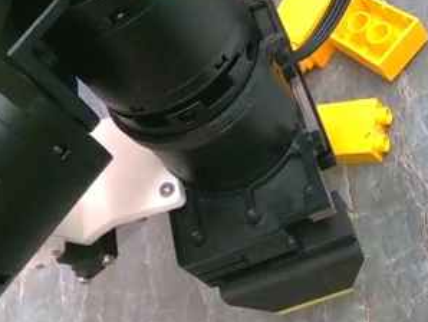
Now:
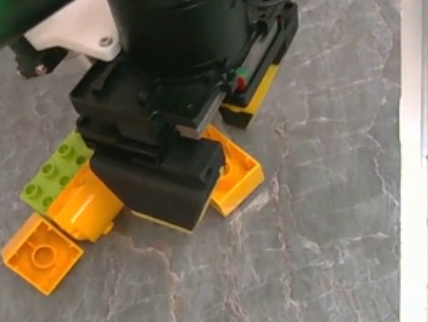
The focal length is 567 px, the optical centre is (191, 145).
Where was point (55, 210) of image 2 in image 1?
hidden
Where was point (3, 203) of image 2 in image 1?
hidden
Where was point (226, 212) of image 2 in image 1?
[390, 75]
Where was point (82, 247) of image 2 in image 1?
hidden
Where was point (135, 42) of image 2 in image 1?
moved
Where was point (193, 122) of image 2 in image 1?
moved
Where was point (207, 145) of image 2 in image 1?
moved
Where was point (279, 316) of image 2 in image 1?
out of view
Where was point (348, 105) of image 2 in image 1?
out of view
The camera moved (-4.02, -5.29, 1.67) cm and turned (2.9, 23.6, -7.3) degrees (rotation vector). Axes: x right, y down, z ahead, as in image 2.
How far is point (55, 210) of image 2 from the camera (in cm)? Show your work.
Match in image 1: hidden, so can't triangulate
Estimated depth ≈ 31.4 cm
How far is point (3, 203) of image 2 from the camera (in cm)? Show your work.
Match in image 1: hidden, so can't triangulate
Estimated depth ≈ 36.2 cm
